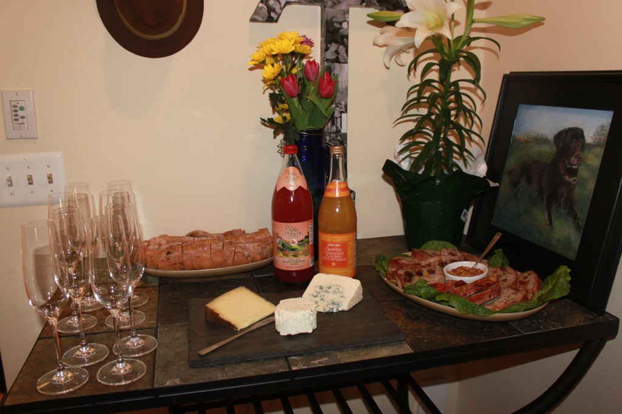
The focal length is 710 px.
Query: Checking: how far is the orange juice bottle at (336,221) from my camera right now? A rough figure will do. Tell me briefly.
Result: I'd say 1.4m.
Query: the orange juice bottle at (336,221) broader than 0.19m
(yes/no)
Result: no
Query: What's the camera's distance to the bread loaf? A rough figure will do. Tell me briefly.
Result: It's about 1.5m away.
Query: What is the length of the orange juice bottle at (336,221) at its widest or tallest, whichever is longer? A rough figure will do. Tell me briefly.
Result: around 0.3m
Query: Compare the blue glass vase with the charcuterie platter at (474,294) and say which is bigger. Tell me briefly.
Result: Probably the charcuterie platter.
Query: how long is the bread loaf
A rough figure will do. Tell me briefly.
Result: Looks like 0.3m.
